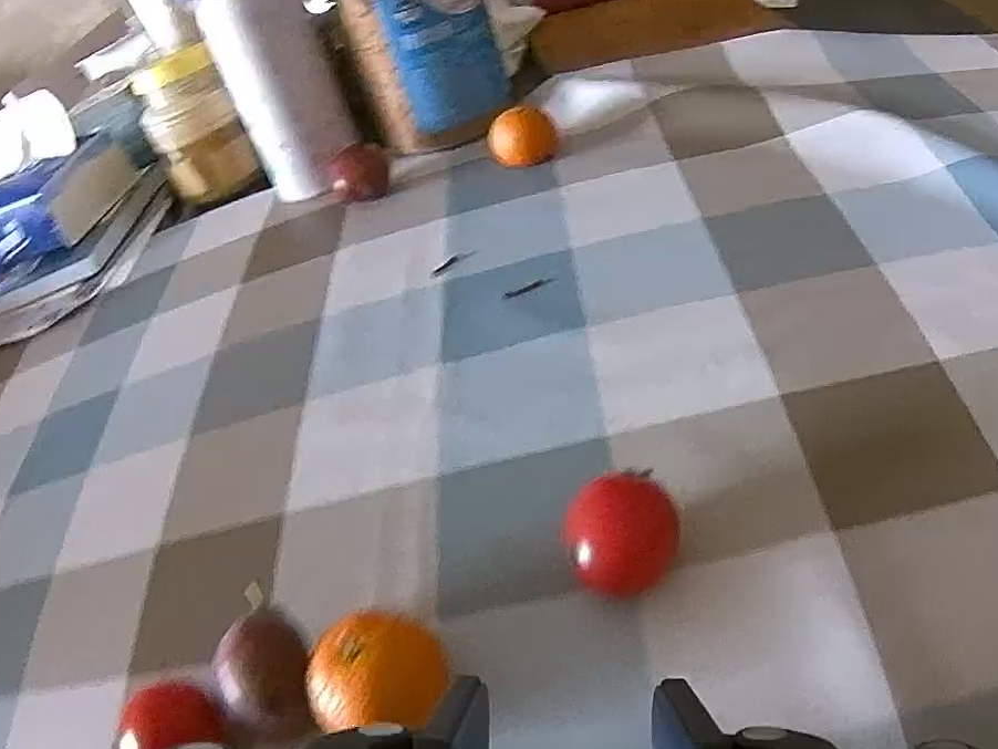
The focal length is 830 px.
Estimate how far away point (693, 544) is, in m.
0.255
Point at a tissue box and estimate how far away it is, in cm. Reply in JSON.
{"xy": [49, 205], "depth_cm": 49.3}
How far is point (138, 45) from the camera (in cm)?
71.9
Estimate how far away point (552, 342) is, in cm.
33.5
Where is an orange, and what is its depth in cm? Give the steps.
Location: (374, 665)
Edge pixels: (307, 671), (448, 667)
Size in pixels = √((448 − 307)² + (671 − 667)²) = 141 px
True size ≈ 4.0 cm
Distance = focal length × true size / size in pixels = 830 × 4.0 / 141 = 23.5 cm
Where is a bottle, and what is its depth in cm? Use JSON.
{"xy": [251, 16], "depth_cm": 39.8}
